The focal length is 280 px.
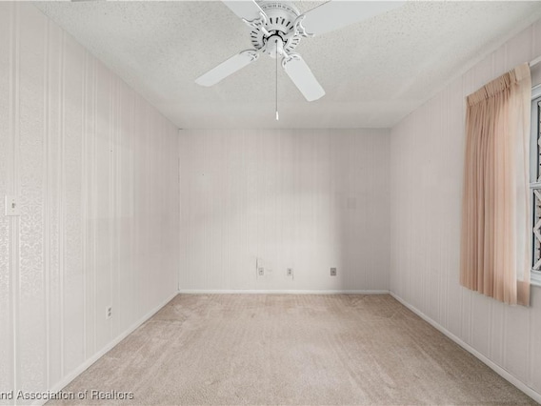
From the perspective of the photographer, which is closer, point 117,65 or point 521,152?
point 521,152

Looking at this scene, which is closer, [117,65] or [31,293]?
[31,293]

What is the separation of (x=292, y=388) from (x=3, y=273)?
1.79 m

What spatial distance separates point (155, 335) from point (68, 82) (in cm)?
219

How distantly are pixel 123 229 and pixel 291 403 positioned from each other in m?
1.97

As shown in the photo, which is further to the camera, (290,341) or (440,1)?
(290,341)

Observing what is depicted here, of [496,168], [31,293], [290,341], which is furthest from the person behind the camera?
[290,341]

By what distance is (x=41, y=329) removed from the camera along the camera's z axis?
1.66 metres

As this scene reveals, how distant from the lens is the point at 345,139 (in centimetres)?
409

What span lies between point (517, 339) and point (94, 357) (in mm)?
2976

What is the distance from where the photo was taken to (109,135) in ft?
7.72

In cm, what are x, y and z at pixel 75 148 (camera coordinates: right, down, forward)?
(-137, -39, 196)

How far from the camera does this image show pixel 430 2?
1.63m

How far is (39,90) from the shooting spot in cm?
165

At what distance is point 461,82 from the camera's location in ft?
8.14

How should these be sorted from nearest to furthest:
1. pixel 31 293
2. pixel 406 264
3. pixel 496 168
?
pixel 31 293 → pixel 496 168 → pixel 406 264

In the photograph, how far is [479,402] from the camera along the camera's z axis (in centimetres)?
174

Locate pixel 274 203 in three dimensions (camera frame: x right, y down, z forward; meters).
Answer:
(0.06, 0.01, 4.07)

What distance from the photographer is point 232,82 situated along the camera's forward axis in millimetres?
2595

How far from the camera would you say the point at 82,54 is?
2017 millimetres

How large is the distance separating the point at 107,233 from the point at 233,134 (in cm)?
232

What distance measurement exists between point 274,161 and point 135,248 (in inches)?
85.8

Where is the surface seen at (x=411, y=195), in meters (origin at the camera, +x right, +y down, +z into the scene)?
(1.70, -0.09, 3.43)
